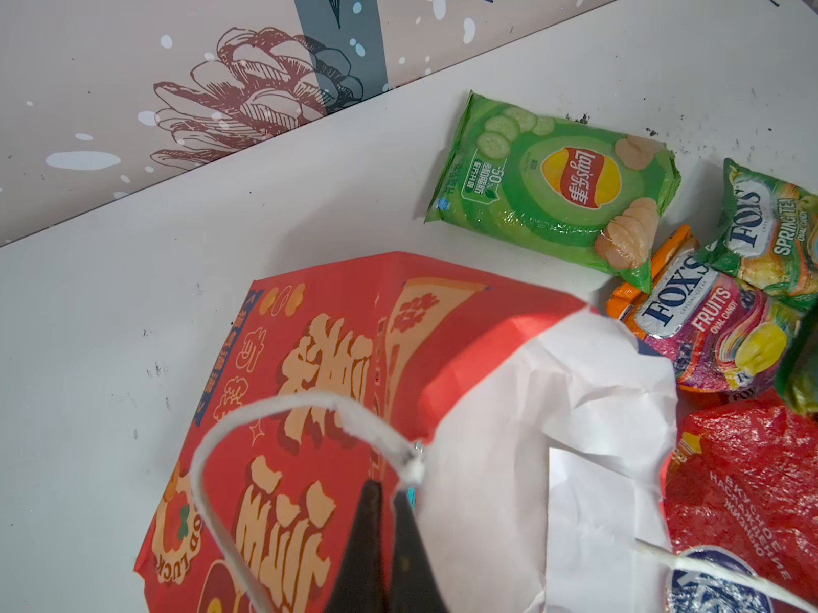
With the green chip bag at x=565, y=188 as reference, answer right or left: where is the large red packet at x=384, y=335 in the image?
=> Left
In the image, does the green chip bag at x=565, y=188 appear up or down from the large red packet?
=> Up
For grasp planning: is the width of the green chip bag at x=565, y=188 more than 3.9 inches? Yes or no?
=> Yes
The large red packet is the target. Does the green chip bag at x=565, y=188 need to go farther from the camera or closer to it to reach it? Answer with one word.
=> Closer
